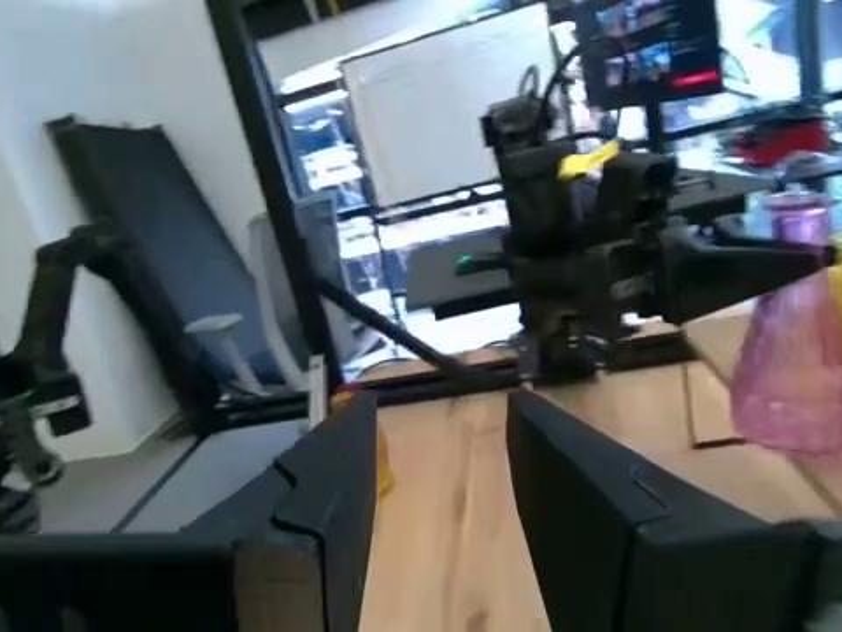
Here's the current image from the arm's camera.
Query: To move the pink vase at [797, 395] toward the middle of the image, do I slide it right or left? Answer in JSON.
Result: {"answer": "left"}
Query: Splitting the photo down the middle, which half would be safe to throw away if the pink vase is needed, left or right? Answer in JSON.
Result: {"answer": "left"}
